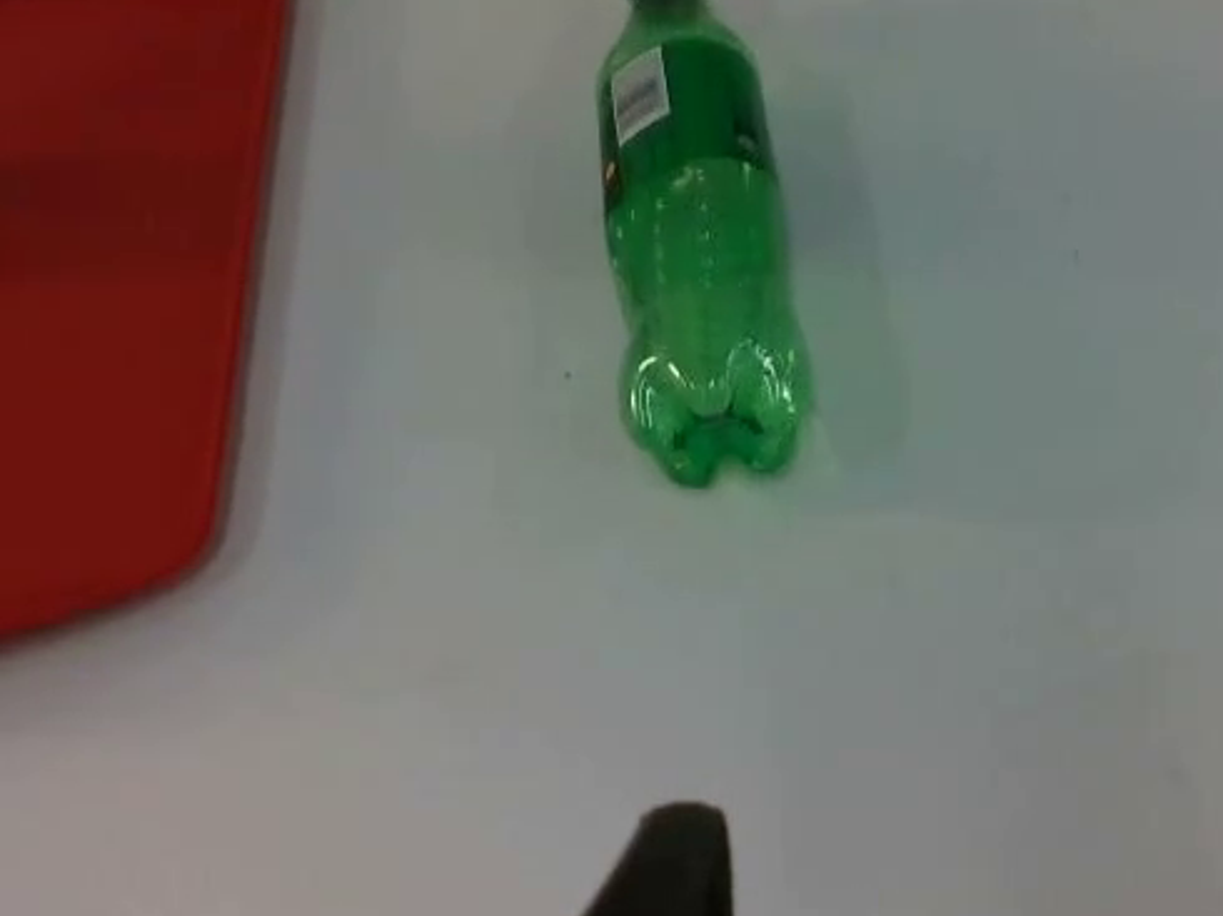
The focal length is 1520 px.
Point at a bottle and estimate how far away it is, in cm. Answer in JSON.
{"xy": [712, 368], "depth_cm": 47.3}
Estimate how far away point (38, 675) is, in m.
0.489
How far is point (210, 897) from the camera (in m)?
0.443
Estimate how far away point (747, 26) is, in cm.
63.3
